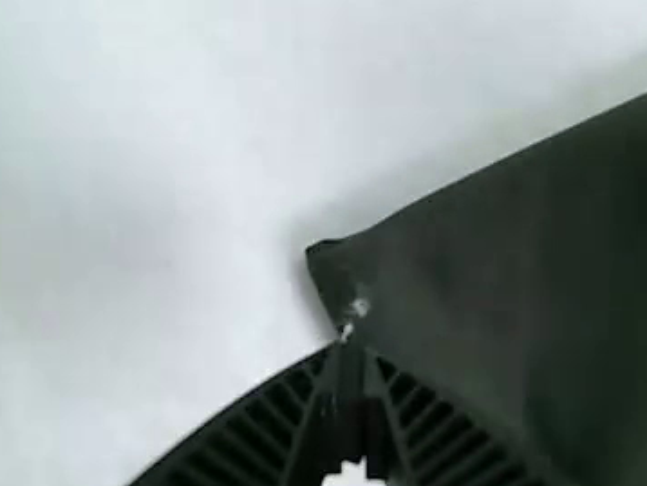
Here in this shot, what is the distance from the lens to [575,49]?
0.170 m

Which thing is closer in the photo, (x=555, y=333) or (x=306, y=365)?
(x=306, y=365)

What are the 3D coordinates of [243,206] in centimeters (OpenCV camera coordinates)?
(-1.8, -0.8, 18.7)

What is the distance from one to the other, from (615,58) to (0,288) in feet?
0.488

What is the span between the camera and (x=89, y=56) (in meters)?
0.188

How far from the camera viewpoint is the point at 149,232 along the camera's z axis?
0.192 meters

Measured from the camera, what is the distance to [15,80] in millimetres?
191

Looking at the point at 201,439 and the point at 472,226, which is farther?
the point at 472,226

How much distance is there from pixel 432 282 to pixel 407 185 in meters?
0.022

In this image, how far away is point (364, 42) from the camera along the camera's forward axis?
6.98 inches

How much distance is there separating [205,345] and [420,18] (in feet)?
0.292

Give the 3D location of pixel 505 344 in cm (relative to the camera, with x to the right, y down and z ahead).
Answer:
(4.0, 2.2, 17.7)

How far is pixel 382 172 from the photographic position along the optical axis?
0.181m

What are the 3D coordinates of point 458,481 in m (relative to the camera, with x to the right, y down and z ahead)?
(0.016, 0.029, 0.097)

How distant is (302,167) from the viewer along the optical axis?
0.602 feet

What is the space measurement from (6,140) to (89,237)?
0.093 ft

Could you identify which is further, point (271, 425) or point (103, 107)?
point (103, 107)

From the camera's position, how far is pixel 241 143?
0.185 meters

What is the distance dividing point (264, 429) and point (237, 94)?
93mm

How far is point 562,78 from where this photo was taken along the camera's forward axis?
0.171 meters

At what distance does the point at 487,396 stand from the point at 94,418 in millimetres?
94
